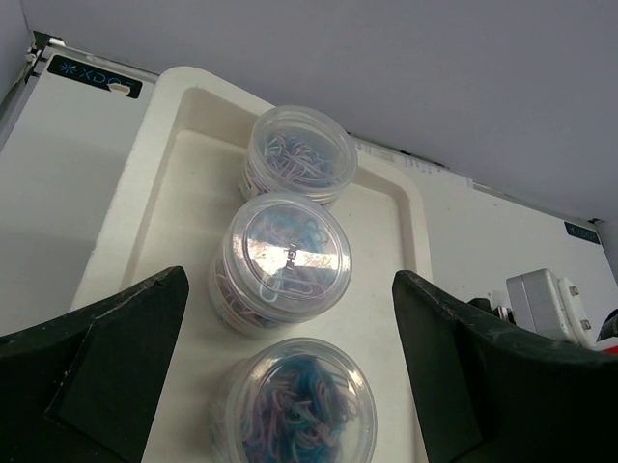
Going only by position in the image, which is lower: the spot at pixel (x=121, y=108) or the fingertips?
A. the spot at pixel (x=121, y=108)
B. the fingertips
B.
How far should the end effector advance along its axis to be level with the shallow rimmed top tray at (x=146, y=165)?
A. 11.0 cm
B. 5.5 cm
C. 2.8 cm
B.
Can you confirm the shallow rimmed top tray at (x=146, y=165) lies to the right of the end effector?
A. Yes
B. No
B.
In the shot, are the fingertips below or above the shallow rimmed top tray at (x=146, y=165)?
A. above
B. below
B.
